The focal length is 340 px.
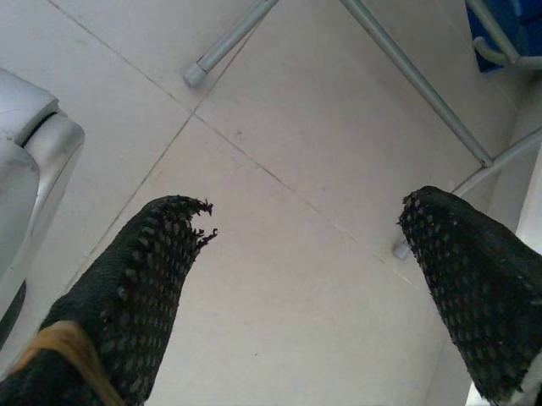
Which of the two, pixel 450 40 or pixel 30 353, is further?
pixel 450 40

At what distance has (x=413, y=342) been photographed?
2.529 feet

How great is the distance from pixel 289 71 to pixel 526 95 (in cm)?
82.0

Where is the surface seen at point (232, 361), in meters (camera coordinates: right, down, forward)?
(-0.059, 0.252, 0.532)

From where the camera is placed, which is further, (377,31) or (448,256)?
(377,31)

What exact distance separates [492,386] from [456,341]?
0.01 m

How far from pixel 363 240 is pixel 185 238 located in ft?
2.18

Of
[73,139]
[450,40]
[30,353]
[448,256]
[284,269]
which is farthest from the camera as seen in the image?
[450,40]

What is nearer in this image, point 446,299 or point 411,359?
point 446,299

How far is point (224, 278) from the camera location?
1.792 feet

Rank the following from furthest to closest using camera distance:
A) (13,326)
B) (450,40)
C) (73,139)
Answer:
(450,40) → (13,326) → (73,139)

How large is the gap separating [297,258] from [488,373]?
1.846ft

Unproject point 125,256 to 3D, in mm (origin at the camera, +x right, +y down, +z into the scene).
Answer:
(-28, 11, 66)

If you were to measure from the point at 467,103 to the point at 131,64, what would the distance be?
32.02 inches

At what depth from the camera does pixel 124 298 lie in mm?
61

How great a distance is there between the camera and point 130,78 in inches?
20.23

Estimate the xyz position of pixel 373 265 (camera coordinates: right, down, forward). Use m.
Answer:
(0.217, 0.139, 0.724)

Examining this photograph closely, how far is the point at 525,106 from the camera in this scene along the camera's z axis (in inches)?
39.43

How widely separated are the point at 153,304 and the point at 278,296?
54.3cm

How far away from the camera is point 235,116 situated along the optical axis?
0.60 m

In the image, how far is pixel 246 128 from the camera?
23.80 inches

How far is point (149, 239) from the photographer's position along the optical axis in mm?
71

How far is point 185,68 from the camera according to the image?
1.833ft
